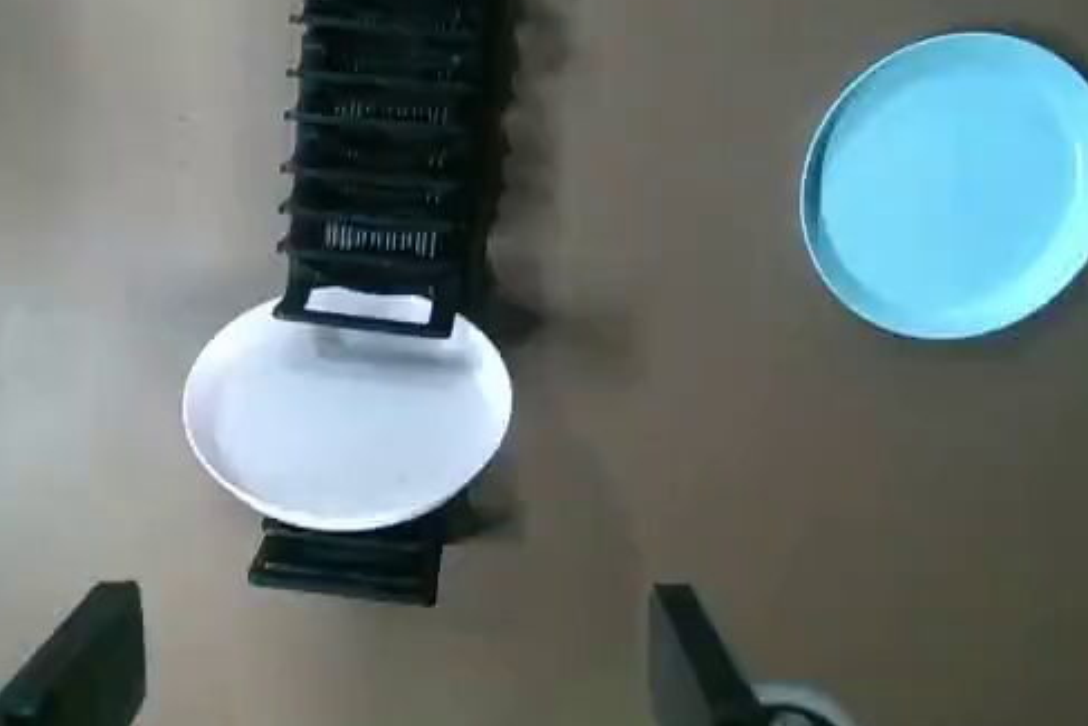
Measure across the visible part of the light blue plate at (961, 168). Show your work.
Actual size ~ 18.3 cm
Opposite edges: (893, 54), (1024, 316)
Apparent size = sqrt((1024 - 893)**2 + (316 - 54)**2) = 293 px
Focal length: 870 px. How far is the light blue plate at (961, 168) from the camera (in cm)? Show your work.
Depth = focal length * actual size / apparent size = 870 * 18.3 / 293 = 54.3 cm
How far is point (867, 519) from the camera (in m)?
0.585
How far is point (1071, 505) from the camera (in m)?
0.573
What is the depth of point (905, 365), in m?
0.562
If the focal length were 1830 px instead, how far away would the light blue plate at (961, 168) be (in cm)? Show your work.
Depth = focal length * actual size / apparent size = 1830 * 18.3 / 293 = 114.3 cm
